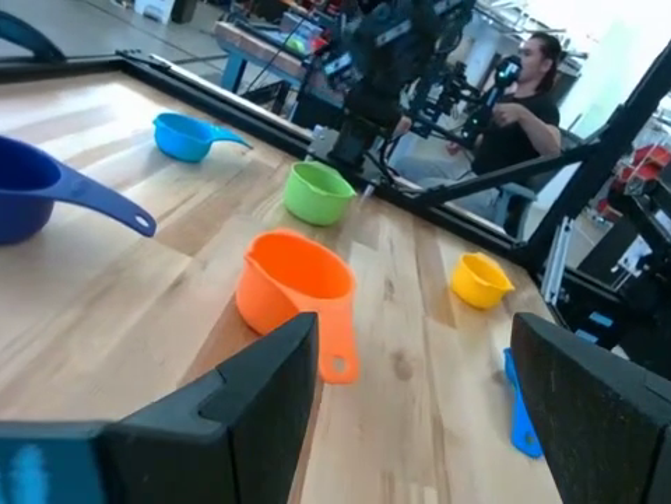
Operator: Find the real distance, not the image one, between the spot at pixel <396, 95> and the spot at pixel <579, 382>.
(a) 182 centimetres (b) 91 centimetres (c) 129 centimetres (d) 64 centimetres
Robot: d
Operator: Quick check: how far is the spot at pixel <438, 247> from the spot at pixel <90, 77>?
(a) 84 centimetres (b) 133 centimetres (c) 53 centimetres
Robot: c
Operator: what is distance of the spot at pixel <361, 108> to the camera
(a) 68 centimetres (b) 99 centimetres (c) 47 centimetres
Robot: a
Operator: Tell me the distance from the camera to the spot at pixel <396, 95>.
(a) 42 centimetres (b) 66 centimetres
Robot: b
